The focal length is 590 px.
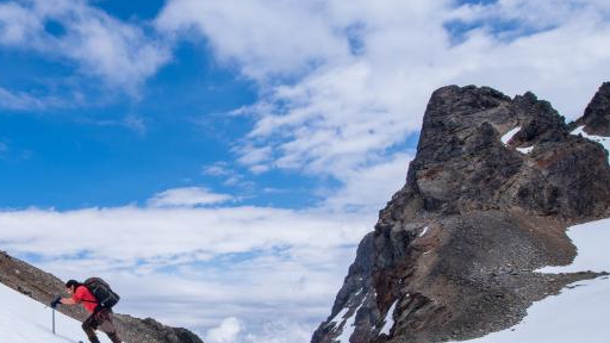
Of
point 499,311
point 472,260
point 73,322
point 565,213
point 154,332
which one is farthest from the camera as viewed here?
point 565,213

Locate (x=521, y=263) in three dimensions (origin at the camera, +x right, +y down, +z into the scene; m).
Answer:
(21.73, 9.28, 58.27)

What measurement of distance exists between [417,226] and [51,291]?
4757cm

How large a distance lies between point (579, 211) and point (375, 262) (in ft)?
86.8

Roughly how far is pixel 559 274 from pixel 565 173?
79.0 ft

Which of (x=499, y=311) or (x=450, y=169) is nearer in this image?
(x=499, y=311)

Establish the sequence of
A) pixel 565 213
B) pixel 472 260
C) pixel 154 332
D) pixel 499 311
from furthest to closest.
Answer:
pixel 565 213 > pixel 472 260 > pixel 499 311 > pixel 154 332

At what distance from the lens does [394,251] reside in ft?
242

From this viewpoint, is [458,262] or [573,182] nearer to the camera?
[458,262]

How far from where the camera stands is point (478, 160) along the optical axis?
78470 mm

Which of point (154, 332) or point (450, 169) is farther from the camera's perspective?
point (450, 169)

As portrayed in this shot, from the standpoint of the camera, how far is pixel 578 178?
247 ft

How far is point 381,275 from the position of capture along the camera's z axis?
7293 centimetres

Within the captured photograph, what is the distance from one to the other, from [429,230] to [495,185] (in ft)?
40.8

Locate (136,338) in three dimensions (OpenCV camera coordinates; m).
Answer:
(-8.67, 8.63, 29.89)

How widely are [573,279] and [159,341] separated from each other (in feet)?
130

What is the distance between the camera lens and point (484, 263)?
5769cm

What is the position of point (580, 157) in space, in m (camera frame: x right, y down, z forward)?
(36.47, -1.78, 77.31)

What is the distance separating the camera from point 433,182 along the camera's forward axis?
78.3 m

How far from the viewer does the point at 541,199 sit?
238 feet

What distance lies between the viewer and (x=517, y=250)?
198 ft

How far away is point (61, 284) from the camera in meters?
37.9

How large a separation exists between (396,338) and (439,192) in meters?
29.2
